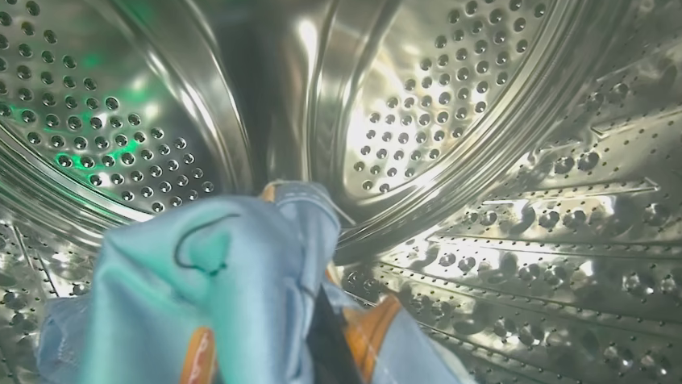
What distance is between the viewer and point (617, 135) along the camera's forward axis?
0.28 metres

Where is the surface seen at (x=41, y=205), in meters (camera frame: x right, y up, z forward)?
(-0.242, -0.009, 0.292)

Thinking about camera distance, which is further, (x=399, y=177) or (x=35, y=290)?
(x=399, y=177)

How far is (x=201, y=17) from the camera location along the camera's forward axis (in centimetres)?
26.0

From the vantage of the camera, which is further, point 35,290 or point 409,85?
point 409,85

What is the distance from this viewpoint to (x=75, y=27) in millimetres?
261

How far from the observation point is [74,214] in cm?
30.8

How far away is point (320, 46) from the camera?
0.28 m

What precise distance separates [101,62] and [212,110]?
0.09 metres

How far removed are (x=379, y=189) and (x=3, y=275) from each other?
11.77 inches

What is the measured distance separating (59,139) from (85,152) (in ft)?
0.07

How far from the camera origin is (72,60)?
275 millimetres

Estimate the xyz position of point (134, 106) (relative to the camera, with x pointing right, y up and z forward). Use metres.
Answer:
(-0.162, 0.067, 0.301)

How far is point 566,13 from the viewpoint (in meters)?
0.31

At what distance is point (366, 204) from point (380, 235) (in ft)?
0.11

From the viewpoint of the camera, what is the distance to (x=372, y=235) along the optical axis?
14.96 inches
